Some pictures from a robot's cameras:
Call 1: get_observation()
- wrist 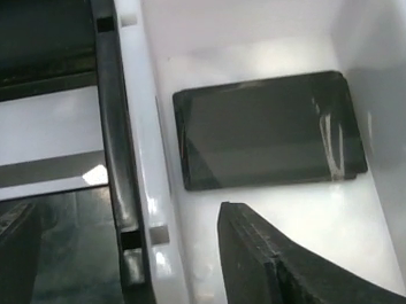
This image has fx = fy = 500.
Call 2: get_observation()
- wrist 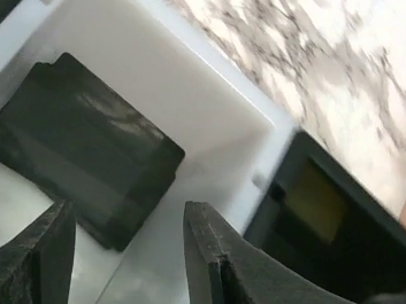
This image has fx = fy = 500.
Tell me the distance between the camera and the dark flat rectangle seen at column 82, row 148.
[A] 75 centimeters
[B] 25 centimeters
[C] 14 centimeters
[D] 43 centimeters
B
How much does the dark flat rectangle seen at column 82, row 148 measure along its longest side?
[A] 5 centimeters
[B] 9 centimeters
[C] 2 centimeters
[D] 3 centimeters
B
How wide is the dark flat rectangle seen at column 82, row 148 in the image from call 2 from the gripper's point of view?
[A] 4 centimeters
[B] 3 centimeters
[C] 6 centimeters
C
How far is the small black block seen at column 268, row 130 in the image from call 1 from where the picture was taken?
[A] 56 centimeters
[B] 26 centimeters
B
